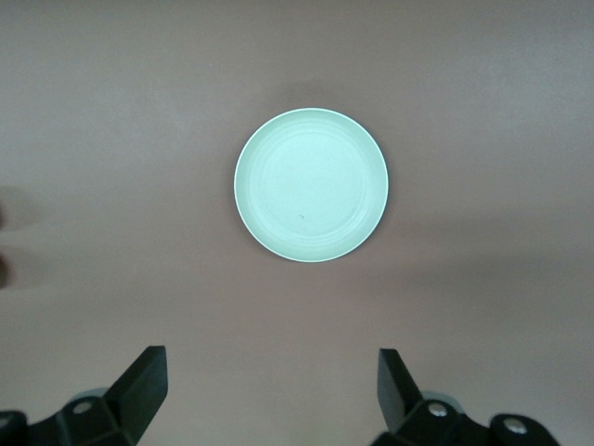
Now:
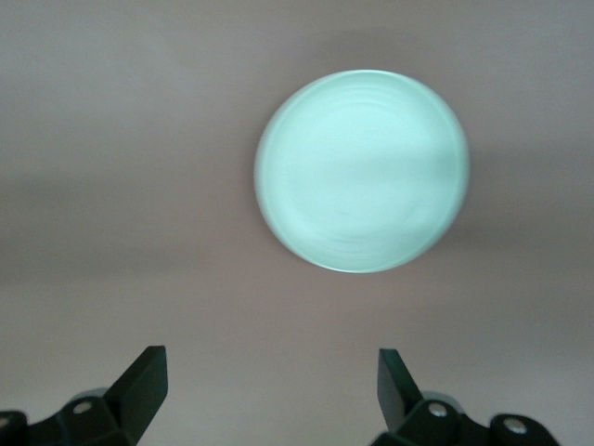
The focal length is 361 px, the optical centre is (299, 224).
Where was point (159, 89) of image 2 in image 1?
[163, 128]
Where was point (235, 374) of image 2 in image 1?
[222, 358]
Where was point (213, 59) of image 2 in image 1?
[202, 106]
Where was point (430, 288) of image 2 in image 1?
[376, 276]
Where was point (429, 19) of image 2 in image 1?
[354, 73]
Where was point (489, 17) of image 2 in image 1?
[396, 70]
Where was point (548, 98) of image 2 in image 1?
[447, 125]
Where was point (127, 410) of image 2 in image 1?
on the gripper
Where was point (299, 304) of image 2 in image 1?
[272, 293]
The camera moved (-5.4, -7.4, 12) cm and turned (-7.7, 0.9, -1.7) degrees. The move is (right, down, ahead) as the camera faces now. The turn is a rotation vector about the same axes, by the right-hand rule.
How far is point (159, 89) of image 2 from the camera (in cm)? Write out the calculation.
Match in image 1: (163, 128)
Lens distortion: small
With the camera's turn undone = (163, 128) rotated by (7.7, -0.9, 1.7) degrees = (154, 69)
Shift in y = 69 - 89 = -20 px
Pixels from centre = 69 - 224 = -155 px
Depth = (focal length · move down - pixels from centre · move ahead) / shift = (361 · (-7.4) - (-155) · 12) / (-20) = (-2671.4 - (-1860)) / (-20) = -811.4 / (-20) = 40.6 cm
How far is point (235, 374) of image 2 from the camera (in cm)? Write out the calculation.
Match in image 1: (222, 358)
Lens distortion: small
With the camera's turn undone = (222, 358) rotated by (7.7, -0.9, 1.7) degrees = (216, 303)
Shift in y = 303 - 374 = -71 px
Pixels from centre = 303 - 224 = 79 px
Depth = (focal length · move down - pixels from centre · move ahead) / shift = (361 · (-7.4) - 79 · 12) / (-71) = (-2671.4 - 948) / (-71) = -3619.4 / (-71) = 51.0 cm
